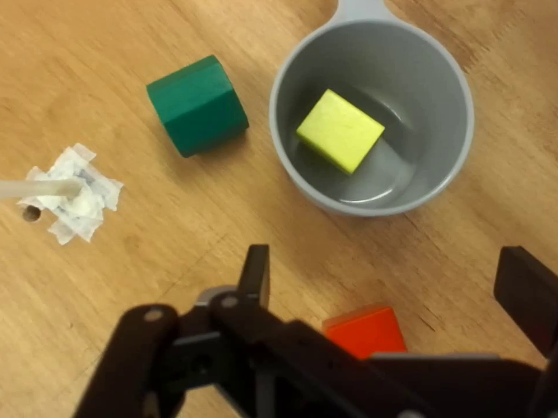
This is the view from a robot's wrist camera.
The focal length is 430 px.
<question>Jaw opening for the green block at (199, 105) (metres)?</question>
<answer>Approximately 0.036 metres.</answer>
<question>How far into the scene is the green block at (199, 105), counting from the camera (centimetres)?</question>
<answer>The green block at (199, 105) sits about 19.6 centimetres away.</answer>
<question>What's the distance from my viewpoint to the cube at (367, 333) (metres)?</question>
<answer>About 0.191 metres from the camera.</answer>
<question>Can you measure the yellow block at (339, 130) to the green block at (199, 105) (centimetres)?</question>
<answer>The distance is about 6.6 centimetres.</answer>
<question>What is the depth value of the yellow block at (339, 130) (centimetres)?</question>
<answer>Roughly 20.2 centimetres.</answer>
